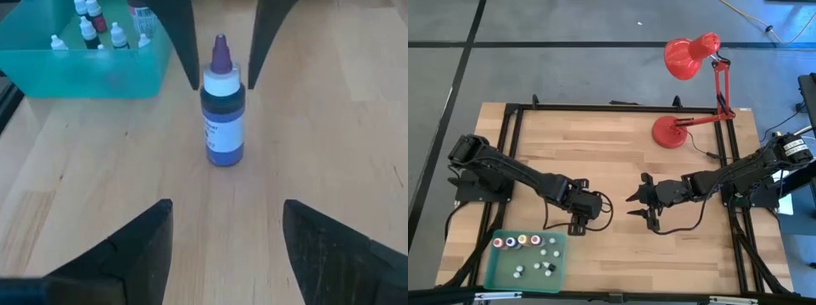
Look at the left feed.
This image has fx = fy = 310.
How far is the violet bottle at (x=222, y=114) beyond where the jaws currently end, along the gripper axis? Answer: Roughly 14.2 centimeters
